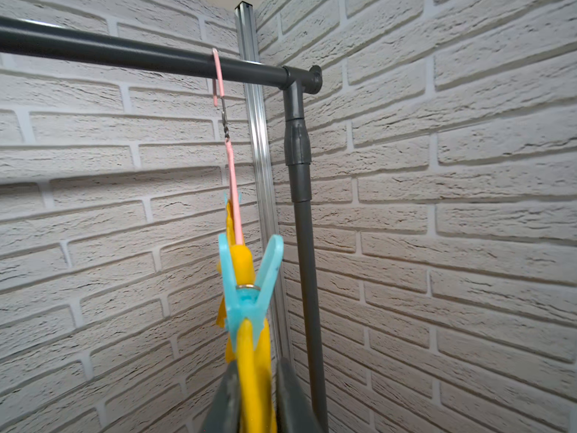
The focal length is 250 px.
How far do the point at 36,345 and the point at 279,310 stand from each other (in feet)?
1.636

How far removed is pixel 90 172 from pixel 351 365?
24.59 inches

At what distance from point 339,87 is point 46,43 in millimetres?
411

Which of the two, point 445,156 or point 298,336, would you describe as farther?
point 298,336

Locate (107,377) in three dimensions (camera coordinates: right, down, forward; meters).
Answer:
(-0.327, 0.272, 0.406)

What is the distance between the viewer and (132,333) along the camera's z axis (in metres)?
0.436

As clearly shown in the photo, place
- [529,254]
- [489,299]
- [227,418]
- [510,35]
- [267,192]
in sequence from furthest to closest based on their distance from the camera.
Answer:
1. [267,192]
2. [489,299]
3. [529,254]
4. [510,35]
5. [227,418]

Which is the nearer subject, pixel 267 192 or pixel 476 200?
pixel 476 200

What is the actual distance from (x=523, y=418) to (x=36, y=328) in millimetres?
712

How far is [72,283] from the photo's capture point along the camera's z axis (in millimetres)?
369

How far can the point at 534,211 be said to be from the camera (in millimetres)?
330

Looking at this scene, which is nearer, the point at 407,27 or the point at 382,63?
the point at 407,27

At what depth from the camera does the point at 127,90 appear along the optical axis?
0.415m

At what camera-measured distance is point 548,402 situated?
34.9 centimetres

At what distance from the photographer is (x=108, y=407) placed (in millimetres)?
407

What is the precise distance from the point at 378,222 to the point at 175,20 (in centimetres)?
52.4

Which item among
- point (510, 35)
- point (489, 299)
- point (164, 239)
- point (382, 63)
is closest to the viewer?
point (510, 35)

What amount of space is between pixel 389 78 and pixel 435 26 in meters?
0.072

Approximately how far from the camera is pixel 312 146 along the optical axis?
530 mm

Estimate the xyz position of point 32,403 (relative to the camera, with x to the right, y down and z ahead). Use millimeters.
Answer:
(-398, 272, 334)

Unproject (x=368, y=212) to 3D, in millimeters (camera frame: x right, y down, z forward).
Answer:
(142, -6, 471)

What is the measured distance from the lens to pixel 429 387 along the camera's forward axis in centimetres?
45.0

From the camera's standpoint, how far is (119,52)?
0.592 ft
